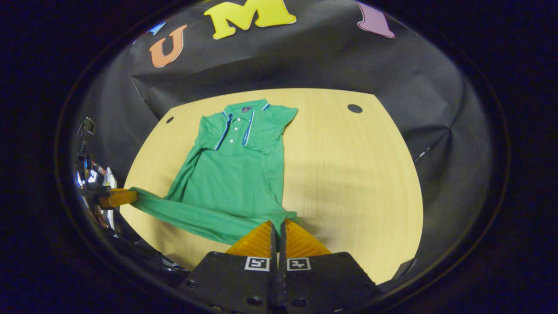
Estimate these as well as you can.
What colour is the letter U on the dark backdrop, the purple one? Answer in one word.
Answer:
Orange
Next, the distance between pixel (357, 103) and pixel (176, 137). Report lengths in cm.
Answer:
70.1 cm
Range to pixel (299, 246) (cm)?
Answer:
8.8 cm
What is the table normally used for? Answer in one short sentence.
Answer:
It is used as a flat surface for putting things on or working at.
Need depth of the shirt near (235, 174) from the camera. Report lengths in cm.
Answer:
30.1 cm
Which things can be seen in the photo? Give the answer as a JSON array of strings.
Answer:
["polo shirt", "table", "gripper", "letters", "dark backdrop"]
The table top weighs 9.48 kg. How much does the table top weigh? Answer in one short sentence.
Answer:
The table top weighs 9.48 kg.
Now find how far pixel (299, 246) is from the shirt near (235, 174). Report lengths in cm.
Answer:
24.5 cm
